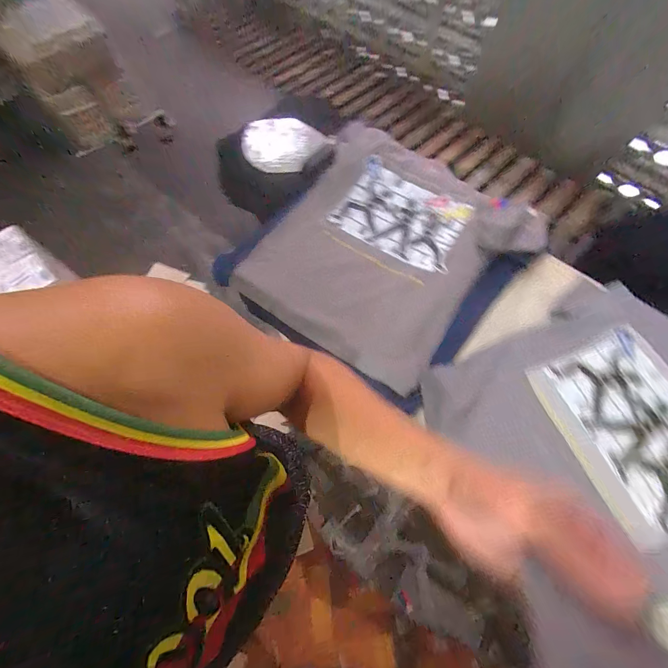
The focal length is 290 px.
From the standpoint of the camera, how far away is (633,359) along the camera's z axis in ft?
2.209

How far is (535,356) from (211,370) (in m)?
0.711

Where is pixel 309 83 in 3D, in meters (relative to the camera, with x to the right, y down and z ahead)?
(-0.059, -0.596, 0.699)

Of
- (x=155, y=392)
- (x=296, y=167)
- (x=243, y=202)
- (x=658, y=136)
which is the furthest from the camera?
(x=658, y=136)

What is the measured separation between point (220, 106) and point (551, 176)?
2.455 m

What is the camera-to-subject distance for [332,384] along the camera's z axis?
12.50 inches

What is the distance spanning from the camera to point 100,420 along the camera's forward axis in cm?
14.2

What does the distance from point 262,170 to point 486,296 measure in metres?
1.116

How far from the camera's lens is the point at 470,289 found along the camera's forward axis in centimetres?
72.6

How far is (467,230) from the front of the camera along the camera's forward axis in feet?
2.555

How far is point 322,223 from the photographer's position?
0.804m

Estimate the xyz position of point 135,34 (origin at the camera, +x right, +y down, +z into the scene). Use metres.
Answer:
(-0.378, -0.569, 0.558)

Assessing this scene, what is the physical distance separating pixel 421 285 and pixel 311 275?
0.276 metres

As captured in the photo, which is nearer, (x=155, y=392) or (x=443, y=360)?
(x=155, y=392)

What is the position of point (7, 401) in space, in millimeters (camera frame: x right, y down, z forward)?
(-134, 28, 121)

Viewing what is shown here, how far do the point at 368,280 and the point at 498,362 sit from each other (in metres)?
0.355

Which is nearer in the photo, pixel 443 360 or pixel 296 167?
pixel 443 360

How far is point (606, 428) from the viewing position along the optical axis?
1.994 ft

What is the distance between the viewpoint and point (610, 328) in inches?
27.16

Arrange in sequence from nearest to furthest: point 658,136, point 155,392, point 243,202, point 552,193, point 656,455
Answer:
point 155,392
point 656,455
point 243,202
point 658,136
point 552,193

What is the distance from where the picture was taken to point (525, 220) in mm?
750

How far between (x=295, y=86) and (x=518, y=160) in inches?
90.38

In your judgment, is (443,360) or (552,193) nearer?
(443,360)
